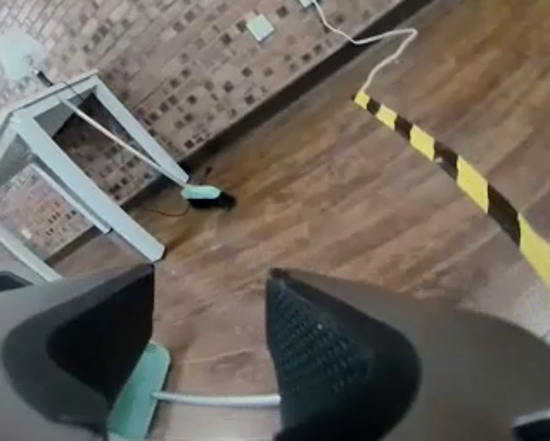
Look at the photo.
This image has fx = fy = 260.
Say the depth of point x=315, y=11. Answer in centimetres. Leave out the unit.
87.9
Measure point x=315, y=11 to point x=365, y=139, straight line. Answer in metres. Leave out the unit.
0.670
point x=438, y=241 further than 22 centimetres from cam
yes
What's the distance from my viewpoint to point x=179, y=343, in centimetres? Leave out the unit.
62.1
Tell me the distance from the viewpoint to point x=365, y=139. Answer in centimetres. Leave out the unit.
70.0
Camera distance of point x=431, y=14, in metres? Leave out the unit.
0.832
